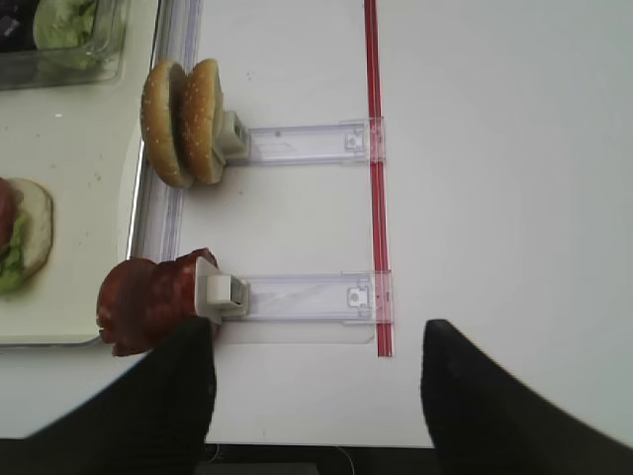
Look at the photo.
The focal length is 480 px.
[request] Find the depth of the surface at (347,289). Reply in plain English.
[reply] 35.5 cm.
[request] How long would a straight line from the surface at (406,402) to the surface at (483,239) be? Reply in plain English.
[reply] Looks like 12.9 cm.
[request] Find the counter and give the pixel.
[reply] (495,178)
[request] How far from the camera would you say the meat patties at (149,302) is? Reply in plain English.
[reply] Roughly 31.0 cm.
